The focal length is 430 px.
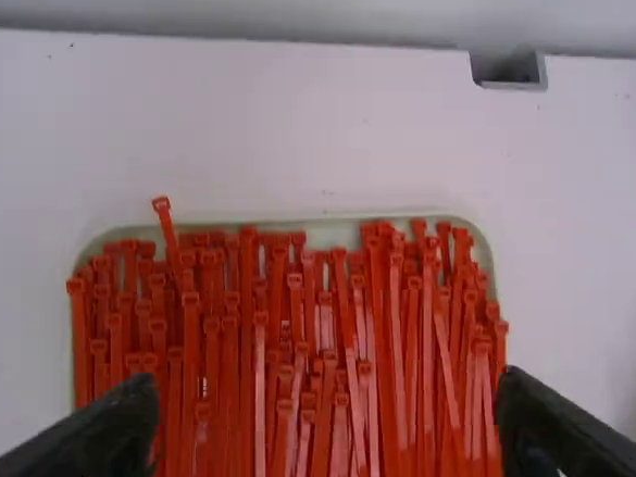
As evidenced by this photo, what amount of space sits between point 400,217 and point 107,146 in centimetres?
19.3

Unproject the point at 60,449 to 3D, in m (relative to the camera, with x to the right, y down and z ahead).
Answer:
(-0.037, 0.031, 0.062)

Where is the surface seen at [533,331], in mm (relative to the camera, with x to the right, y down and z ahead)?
(154, 67, 299)

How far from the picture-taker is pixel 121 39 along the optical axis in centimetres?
27.9

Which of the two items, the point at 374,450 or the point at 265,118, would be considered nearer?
the point at 374,450

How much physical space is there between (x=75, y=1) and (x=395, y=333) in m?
0.297

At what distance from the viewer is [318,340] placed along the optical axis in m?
0.263

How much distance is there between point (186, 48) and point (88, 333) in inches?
7.54

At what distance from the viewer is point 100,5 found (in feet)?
0.923

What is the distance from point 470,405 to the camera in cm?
26.8

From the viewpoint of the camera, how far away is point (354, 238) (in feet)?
0.913

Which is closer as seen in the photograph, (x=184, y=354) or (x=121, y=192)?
(x=184, y=354)

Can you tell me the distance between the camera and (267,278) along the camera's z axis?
0.263 meters

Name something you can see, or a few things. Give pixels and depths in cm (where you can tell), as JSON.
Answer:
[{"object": "bracket", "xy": [509, 67], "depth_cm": 35.1}, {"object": "tie heads", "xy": [299, 346]}]

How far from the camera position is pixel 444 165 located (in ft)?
1.010

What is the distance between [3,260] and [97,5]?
17.4 centimetres

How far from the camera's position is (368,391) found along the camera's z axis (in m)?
0.258

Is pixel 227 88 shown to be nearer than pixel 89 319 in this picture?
No
